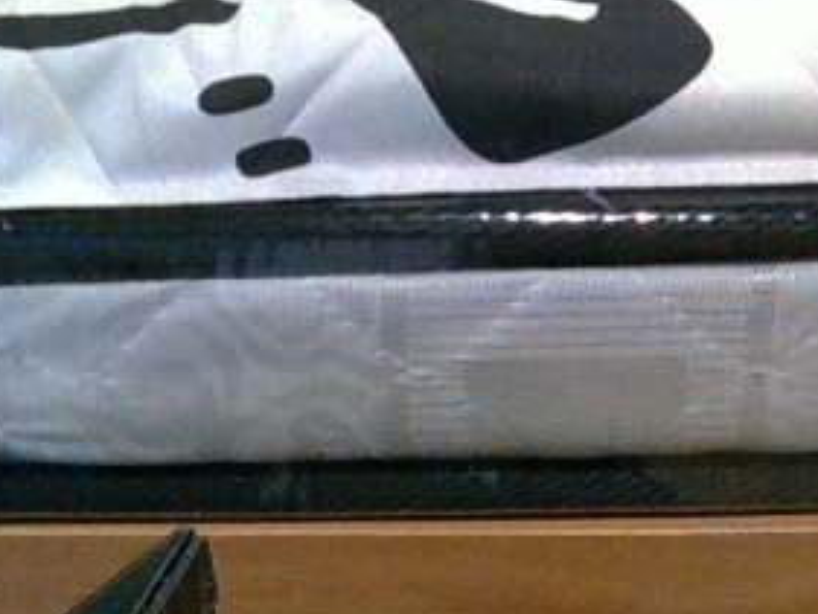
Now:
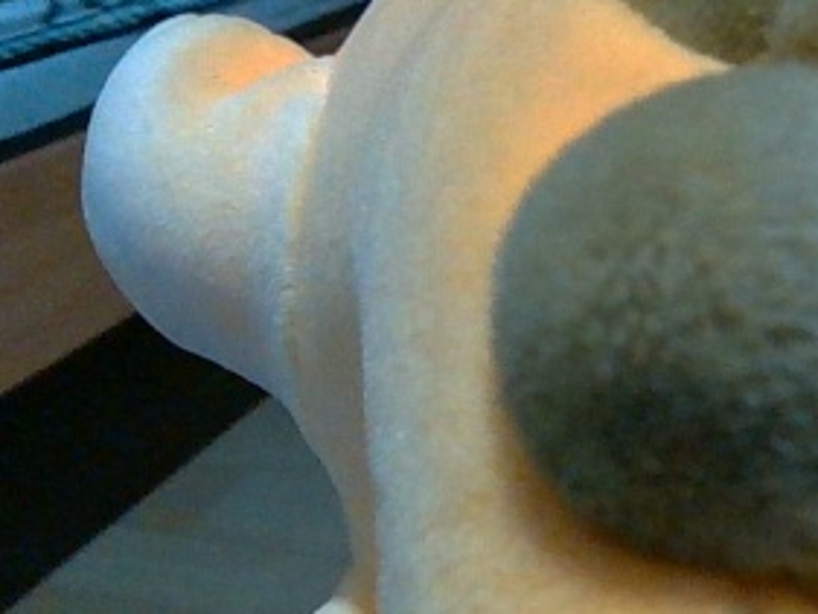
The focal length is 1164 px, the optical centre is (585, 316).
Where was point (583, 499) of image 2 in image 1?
moved
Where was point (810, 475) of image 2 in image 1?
moved
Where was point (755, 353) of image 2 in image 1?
moved
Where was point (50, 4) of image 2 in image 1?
out of view
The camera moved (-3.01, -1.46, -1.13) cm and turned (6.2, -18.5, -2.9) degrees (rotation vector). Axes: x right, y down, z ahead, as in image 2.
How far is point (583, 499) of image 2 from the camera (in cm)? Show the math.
Match in image 1: it moved, so can't triangulate
Estimated depth ≈ 5.5 cm
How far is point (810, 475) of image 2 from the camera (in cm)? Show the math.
Match in image 1: it moved, so can't triangulate
Estimated depth ≈ 5.1 cm
